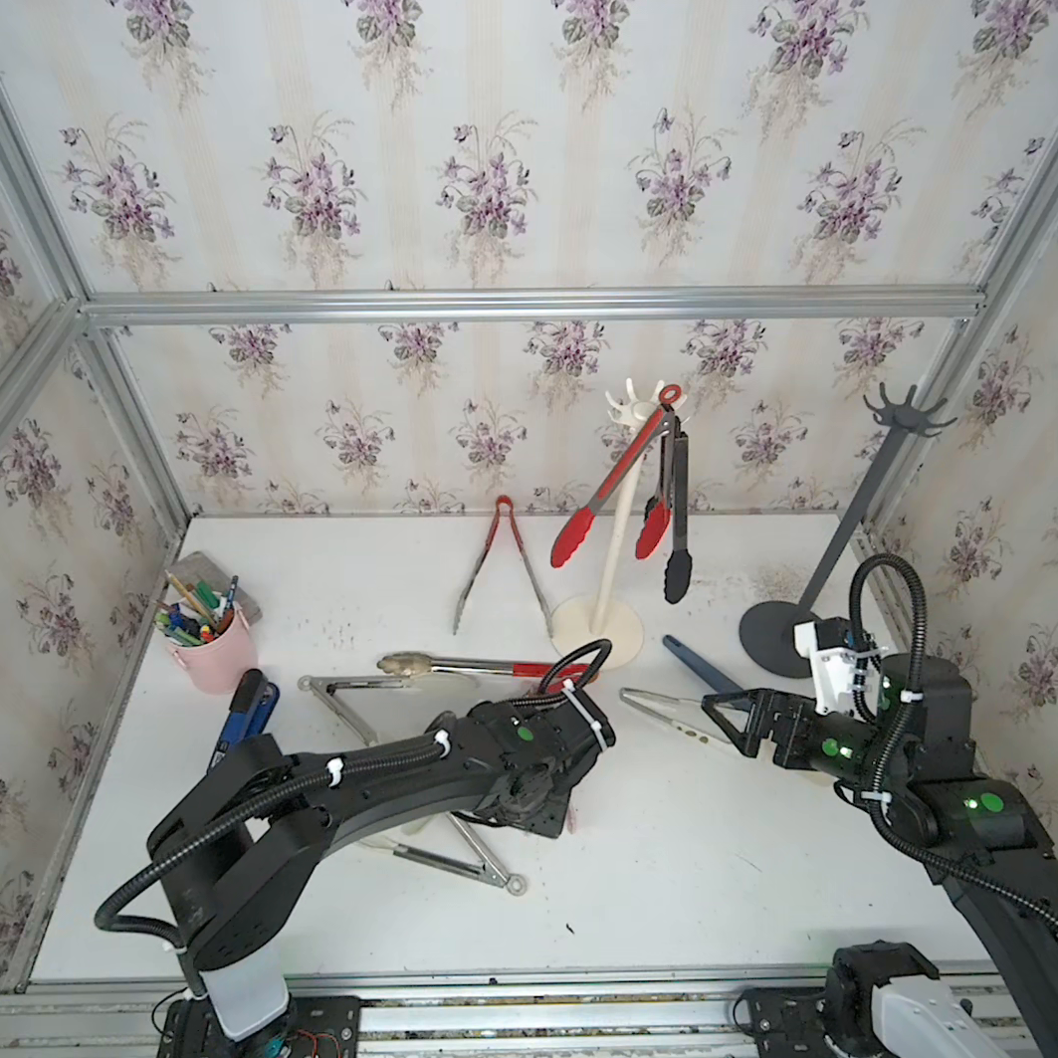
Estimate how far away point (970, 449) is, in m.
1.05
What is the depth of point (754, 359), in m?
1.07
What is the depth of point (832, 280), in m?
0.98
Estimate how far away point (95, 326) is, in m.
0.96
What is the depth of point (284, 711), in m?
1.00
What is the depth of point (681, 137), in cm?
85.7
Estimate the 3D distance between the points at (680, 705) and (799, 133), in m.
0.71
